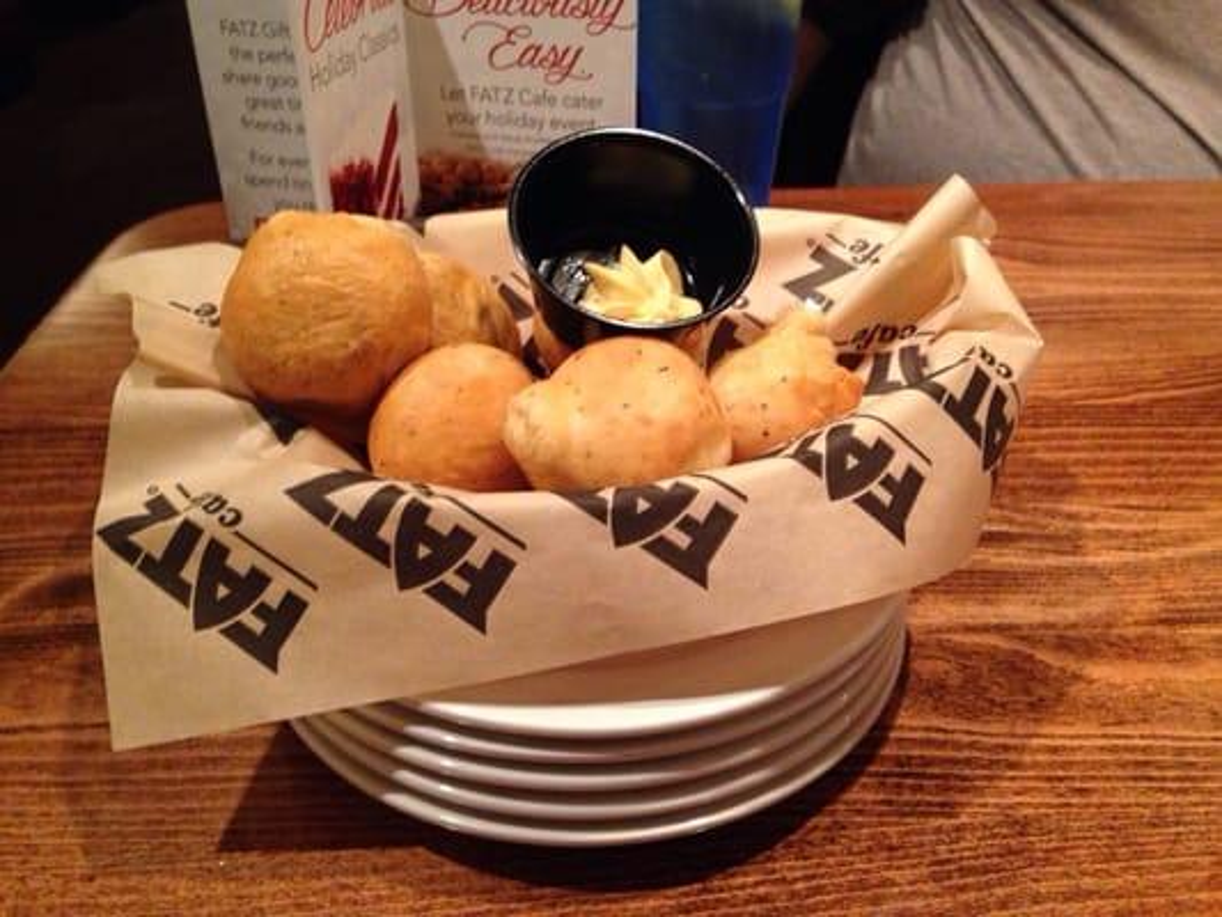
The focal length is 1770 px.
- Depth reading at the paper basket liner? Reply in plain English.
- Estimated at 47.6 cm.
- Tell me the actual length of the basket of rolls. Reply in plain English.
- Around 27.3 cm, longest side.
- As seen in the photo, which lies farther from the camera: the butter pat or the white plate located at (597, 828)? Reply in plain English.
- The butter pat is further away.
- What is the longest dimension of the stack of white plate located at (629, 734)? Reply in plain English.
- Maybe 15.0 cm.
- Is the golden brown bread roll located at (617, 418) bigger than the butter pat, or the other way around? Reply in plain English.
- The golden brown bread roll.
